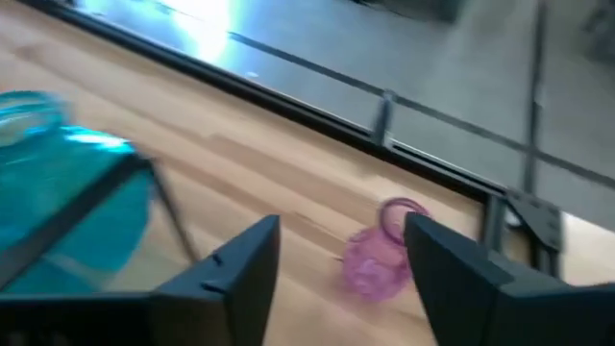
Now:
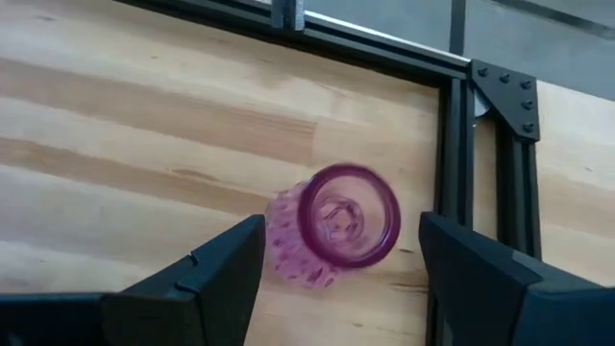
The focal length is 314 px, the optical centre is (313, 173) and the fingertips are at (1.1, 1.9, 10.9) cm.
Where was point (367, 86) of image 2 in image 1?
[427, 190]
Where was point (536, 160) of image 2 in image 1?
[563, 270]
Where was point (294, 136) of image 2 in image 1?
[371, 210]
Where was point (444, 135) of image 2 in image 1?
[483, 234]
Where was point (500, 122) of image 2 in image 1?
[530, 235]
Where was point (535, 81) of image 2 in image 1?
[560, 211]
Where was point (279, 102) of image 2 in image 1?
[367, 188]
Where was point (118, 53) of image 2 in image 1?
[277, 143]
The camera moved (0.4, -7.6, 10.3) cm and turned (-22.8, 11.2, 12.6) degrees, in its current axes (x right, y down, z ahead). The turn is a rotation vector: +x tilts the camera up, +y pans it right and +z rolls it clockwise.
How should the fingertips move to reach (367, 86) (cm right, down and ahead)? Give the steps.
Same point in image 1: (427, 190)
Lens distortion: small
Without the rotation = (427, 190) rotated by (22.8, -11.2, -12.6) degrees = (354, 44)
Parallax in y = 44 - 86 = -42 px
Pixels from centre = 44 - 173 = -129 px
Depth = (focal length × move down - pixels from centre × move ahead) / parallax = (314 × (-7.6) - (-129) × 10.3) / (-42) = (-2386.4 - (-1328.7)) / (-42) = -1057.7 / (-42) = 25.2 cm
Right of the camera = (x - centre x) × depth / focal length = (367 - 313) × 25.2 / 314 = 4.3 cm
Down from the camera = (y - centre y) × depth / focal length = (86 - 173) × 25.2 / 314 = -7.0 cm
Offset = (right, down, depth) - fingertips = (4.3, -7.0, 25.2) - (1.1, 1.9, 10.9) = (3.2, -8.9, 14.3) cm
Would the fingertips close on that exact spot? no
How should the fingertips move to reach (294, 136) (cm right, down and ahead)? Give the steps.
Same point in image 1: (371, 210)
Lens distortion: small
Without the rotation = (371, 210) rotated by (22.8, -11.2, -12.6) degrees = (302, 76)
Parallax in y = 76 - 136 = -60 px
Pixels from centre = 76 - 173 = -97 px
Depth = (focal length × move down - pixels from centre × move ahead) / parallax = (314 × (-7.6) - (-97) × 10.3) / (-60) = (-2386.4 - (-999.1)) / (-60) = -1387.3 / (-60) = 23.1 cm
Right of the camera = (x - centre x) × depth / focal length = (294 - 313) × 23.1 / 314 = -1.4 cm
Down from the camera = (y - centre y) × depth / focal length = (136 - 173) × 23.1 / 314 = -2.7 cm
Offset = (right, down, depth) - fingertips = (-1.4, -2.7, 23.1) - (1.1, 1.9, 10.9) = (-2.5, -4.6, 12.2) cm
Would the fingertips close on that exact spot? no
